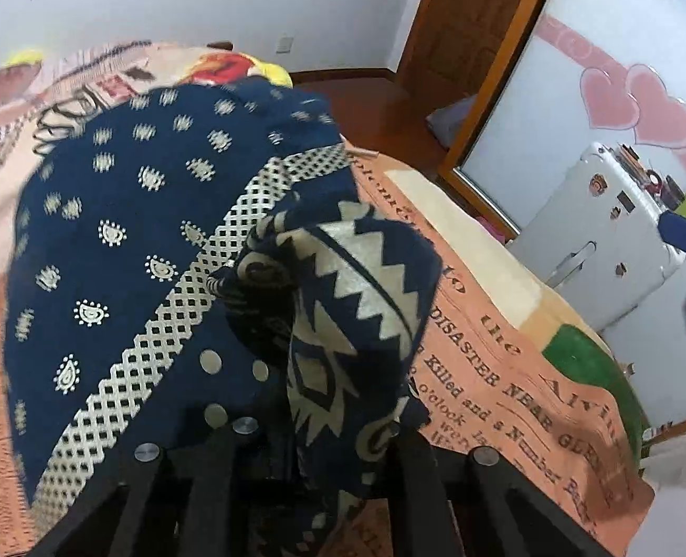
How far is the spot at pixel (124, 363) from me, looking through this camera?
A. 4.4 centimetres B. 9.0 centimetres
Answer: B
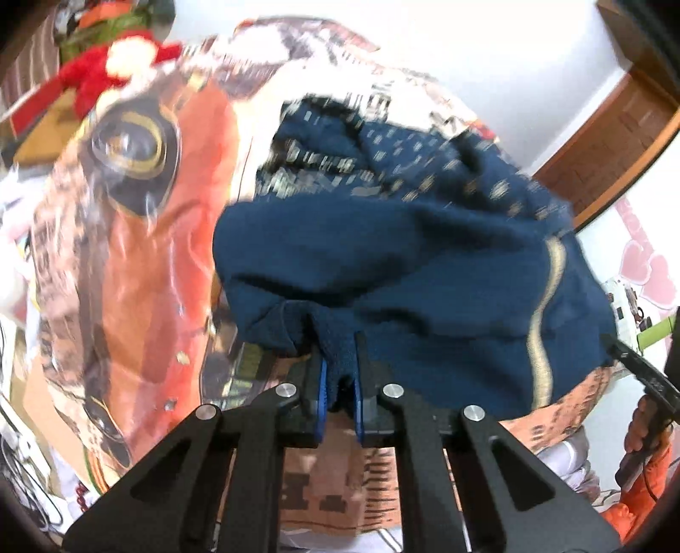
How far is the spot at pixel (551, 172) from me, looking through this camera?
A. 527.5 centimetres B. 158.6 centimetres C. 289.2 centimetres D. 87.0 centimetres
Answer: B
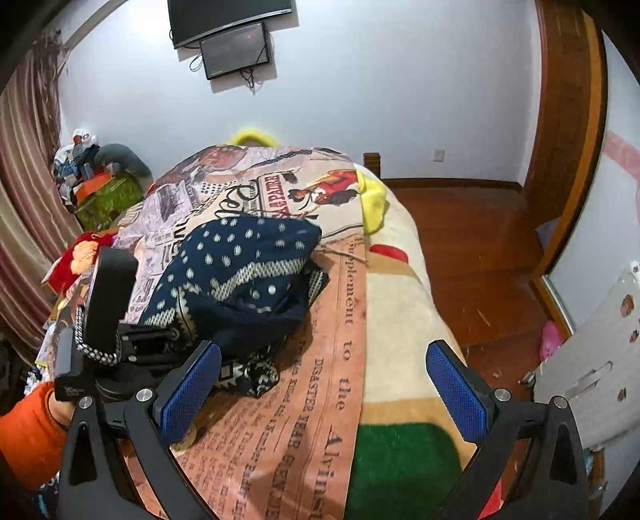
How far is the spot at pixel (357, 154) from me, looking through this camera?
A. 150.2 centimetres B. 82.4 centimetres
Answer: A
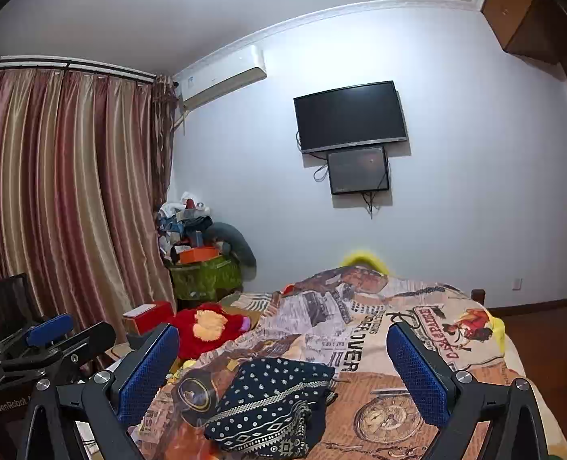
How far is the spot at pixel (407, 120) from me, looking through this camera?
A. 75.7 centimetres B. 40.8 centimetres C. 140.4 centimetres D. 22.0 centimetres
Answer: C
